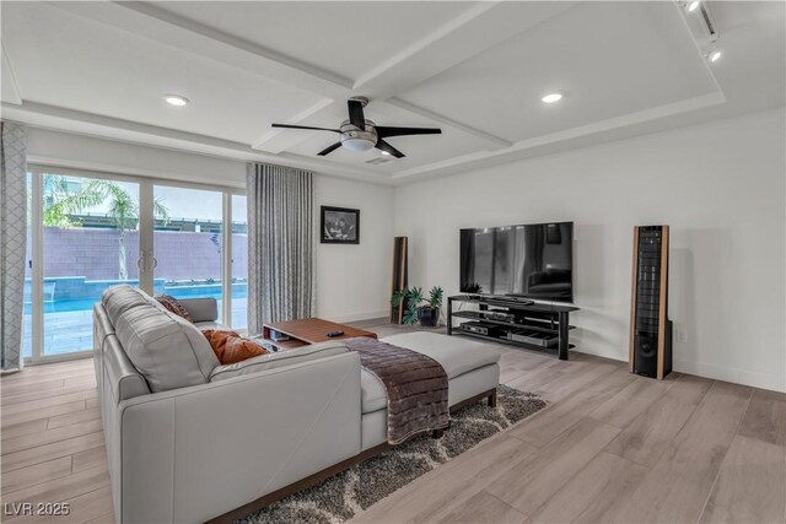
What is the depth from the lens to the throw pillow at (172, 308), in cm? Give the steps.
Edges: (154, 297), (192, 318)
Physical size parallel to the image plane ≈ 39.0 cm
Size in pixels = sqrt((192 - 154)^2 + (318 - 297)^2) = 43 px
Focal length ≈ 380 px
Depth = focal length * physical size / size in pixels = 380 * 39.0 / 43 = 344.7 cm
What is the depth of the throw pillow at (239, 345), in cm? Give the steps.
Edges: (202, 330), (269, 351)
Physical size parallel to the image plane ≈ 32.8 cm
Size in pixels = sqrt((269 - 202)^2 + (351 - 330)^2) = 70 px
Depth = focal length * physical size / size in pixels = 380 * 32.8 / 70 = 178.1 cm
